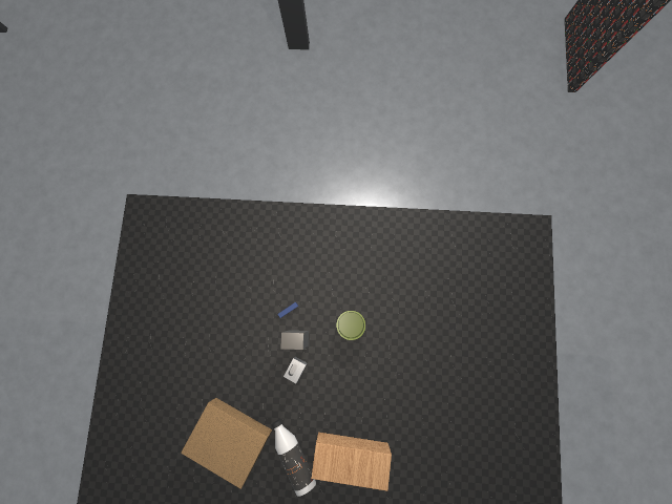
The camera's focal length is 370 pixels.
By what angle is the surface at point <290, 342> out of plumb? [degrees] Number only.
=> 90
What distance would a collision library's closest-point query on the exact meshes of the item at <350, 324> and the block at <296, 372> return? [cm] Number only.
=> 13.8
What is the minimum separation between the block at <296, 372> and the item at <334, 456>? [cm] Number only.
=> 16.1
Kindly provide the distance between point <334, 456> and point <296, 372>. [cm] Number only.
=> 24.9
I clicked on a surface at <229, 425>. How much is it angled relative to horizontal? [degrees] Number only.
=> 0
